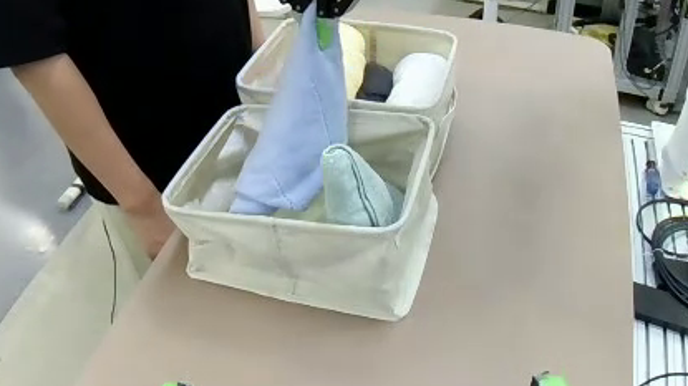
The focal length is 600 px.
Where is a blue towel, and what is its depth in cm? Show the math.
Location: (281, 176)
Edge pixels: (270, 215), (339, 41)
Apparent span = sqrt((339 - 270)^2 + (215 - 41)^2) = 187 px
Physical span ≈ 20.5 cm
Depth = focal length * physical span / apparent span = 600 * 20.5 / 187 = 65.8 cm
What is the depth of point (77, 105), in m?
0.727
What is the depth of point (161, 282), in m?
0.722
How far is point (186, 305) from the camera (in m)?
0.694
